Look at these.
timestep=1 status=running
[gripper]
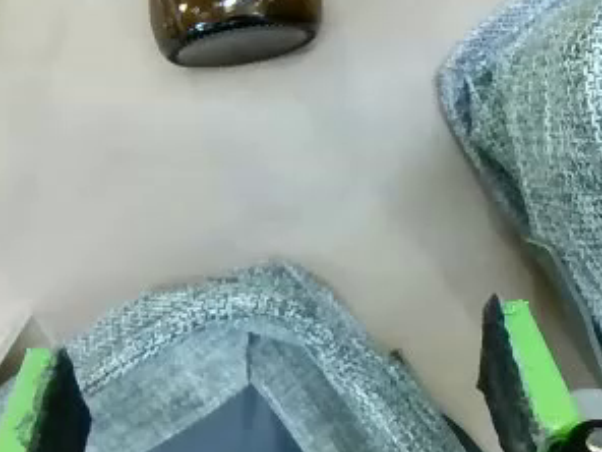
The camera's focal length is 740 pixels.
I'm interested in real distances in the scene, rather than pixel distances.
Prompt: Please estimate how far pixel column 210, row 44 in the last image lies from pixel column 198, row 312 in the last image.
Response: 8 cm

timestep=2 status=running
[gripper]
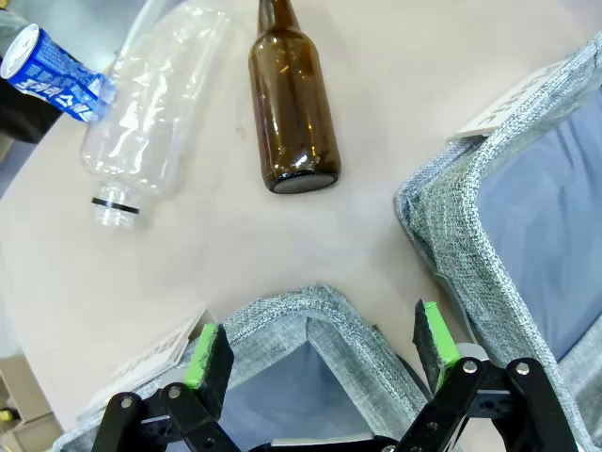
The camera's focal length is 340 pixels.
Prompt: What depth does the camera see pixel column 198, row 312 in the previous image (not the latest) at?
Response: 18 cm

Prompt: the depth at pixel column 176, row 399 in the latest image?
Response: 9 cm

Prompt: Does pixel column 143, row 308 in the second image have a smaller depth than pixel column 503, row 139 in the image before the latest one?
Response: No

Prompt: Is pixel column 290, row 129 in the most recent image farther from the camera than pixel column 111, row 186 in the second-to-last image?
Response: No

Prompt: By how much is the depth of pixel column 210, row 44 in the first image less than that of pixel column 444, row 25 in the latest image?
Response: 3 cm

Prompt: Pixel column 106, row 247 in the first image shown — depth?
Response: 26 cm

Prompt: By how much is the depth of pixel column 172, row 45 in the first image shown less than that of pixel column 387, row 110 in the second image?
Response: 3 cm

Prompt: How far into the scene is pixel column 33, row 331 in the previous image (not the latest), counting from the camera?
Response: 26 cm

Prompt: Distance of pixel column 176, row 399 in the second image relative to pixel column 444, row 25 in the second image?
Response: 33 cm

